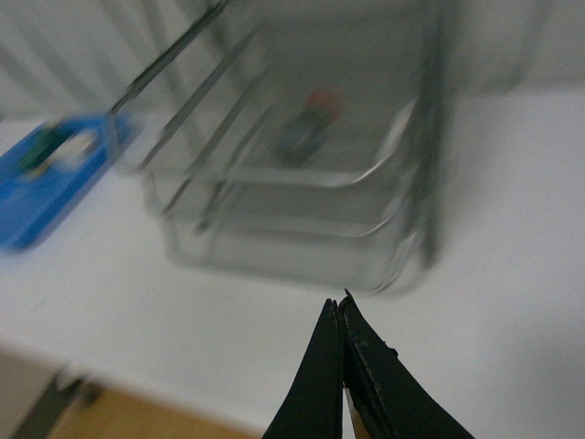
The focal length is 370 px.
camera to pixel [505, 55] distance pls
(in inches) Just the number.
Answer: 17.2
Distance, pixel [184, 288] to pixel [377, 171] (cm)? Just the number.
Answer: 27.4
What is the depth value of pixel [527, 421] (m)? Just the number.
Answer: 0.256
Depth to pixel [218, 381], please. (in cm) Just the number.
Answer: 33.2
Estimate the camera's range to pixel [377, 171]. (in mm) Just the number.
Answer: 227
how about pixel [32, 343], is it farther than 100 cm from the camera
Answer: no
